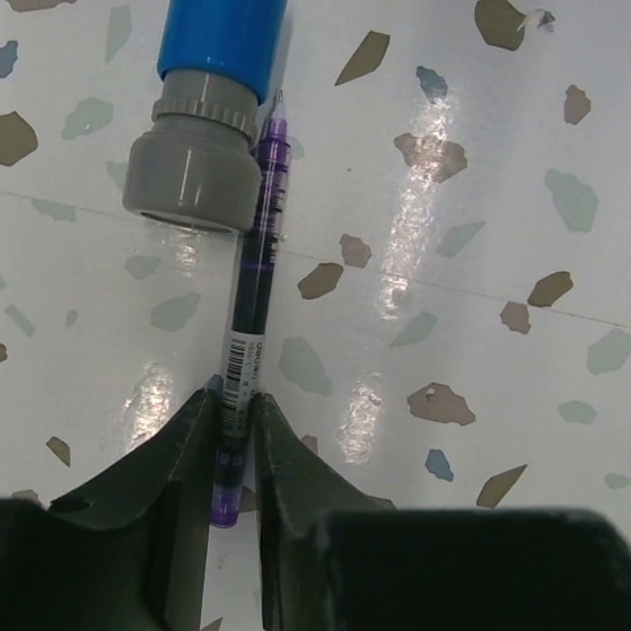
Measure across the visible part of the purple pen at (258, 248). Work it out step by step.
Real span ≈ 12.5 cm
Endpoints: (219, 526), (281, 94)
Apparent span = sqrt((281 - 219)^2 + (526 - 94)^2) = 436 px
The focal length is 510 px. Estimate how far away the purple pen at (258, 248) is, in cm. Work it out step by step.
Distance from the camera = focal length * real span / apparent span = 510 * 12.5 / 436 = 14.6 cm
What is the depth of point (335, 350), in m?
0.150
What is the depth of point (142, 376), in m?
0.151
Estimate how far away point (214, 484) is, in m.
0.148
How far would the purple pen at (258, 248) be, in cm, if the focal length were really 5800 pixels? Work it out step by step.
Distance from the camera = focal length * real span / apparent span = 5800 * 12.5 / 436 = 166.3 cm
